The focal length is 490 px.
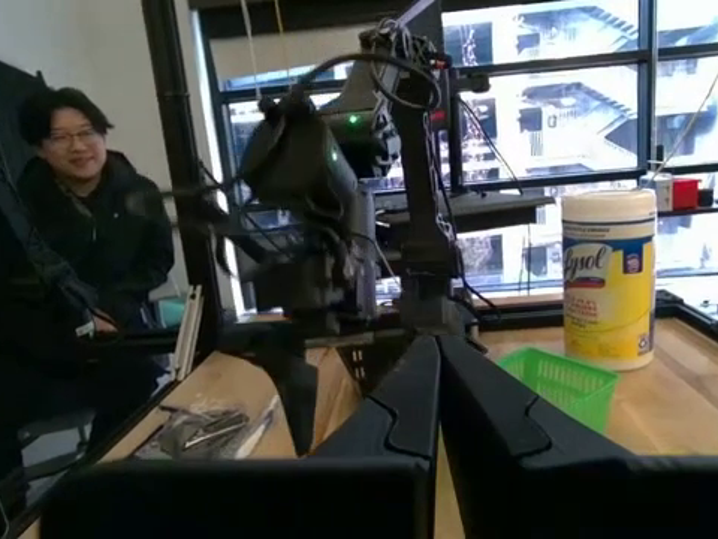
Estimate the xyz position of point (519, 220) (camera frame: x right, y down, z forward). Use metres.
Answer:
(0.408, -0.123, 1.204)

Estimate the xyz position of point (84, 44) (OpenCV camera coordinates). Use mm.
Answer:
(-1552, -1279, 2870)

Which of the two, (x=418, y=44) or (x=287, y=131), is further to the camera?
(x=418, y=44)

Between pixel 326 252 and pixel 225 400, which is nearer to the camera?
pixel 326 252

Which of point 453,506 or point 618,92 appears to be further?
point 618,92

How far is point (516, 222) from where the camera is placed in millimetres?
1202

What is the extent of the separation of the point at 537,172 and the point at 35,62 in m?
3.112

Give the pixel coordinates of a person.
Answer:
(94,225)

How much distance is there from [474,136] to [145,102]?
2.206 meters

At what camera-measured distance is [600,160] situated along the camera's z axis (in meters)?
3.369

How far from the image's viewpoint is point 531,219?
1203mm

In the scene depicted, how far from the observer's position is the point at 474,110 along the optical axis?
3.462 meters

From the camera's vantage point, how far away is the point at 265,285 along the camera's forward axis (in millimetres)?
315

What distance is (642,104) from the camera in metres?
3.257

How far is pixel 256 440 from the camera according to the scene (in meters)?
0.505

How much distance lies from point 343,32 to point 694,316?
321.6 centimetres

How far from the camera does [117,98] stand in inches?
118.63

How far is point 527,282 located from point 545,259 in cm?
19.9
